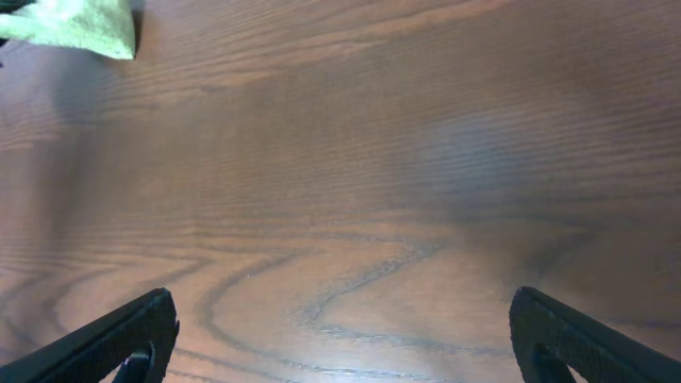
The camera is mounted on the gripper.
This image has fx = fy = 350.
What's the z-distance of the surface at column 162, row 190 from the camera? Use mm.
348 mm
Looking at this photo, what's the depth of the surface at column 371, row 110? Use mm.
283 mm
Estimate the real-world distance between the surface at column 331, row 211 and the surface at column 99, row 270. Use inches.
10.2 in
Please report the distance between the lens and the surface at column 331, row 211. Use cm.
26.7 cm
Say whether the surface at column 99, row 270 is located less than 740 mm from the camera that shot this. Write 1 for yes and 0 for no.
1
